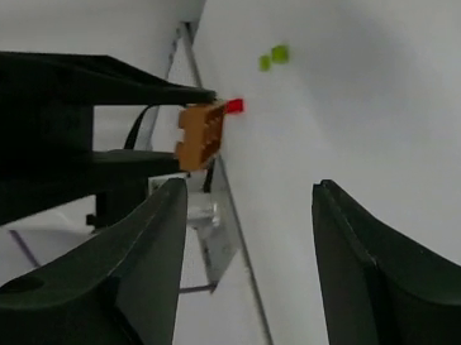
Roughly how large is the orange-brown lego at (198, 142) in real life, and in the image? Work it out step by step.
True span ≈ 3.2 cm
Edges: (195, 169), (203, 105)
Span in pixels = sqrt((203 - 195)^2 + (169 - 105)^2) = 64 px
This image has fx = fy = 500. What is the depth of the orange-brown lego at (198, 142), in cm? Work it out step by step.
Distance from the camera = focal length * true span / span in pixels = 500 * 3.2 / 64 = 25.0 cm
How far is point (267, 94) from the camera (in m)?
0.542
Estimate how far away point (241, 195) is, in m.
0.604
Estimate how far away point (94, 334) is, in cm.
6.3
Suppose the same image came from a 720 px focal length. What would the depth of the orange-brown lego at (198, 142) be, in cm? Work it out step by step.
Distance from the camera = focal length * true span / span in pixels = 720 * 3.2 / 64 = 36.0 cm
